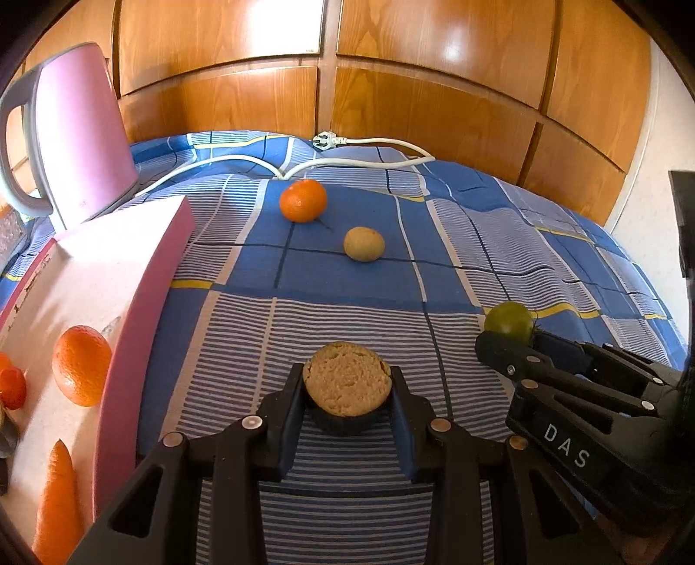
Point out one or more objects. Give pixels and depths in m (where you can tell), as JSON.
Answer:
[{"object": "pink box", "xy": [143, 300], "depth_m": 0.109}, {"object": "dark skin", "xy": [345, 385], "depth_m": 0.098}, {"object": "carrot", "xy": [55, 509]}, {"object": "yellowish potato-like fruit", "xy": [364, 243], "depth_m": 0.181}, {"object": "pink kettle", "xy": [82, 129]}]

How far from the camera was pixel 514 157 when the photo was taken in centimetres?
37.1

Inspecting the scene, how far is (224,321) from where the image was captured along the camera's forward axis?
0.139 meters

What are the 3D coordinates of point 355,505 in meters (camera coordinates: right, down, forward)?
(0.004, 0.080, 0.083)

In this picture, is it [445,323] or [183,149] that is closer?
[445,323]

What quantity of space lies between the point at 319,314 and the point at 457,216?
0.632ft

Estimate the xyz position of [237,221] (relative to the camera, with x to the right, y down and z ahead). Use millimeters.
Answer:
(-94, -71, 212)

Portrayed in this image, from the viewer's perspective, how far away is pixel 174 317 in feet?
0.443

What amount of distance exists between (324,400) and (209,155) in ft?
1.357

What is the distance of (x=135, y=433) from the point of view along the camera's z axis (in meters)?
0.080

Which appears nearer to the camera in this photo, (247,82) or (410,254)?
(410,254)

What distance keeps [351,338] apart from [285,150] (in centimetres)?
31.2

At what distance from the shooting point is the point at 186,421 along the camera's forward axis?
0.096 metres

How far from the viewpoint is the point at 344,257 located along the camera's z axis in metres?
0.191

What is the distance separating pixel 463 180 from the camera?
321 millimetres

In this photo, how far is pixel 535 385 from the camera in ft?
0.248

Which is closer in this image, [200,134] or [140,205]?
[140,205]

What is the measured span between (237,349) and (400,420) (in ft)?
0.287
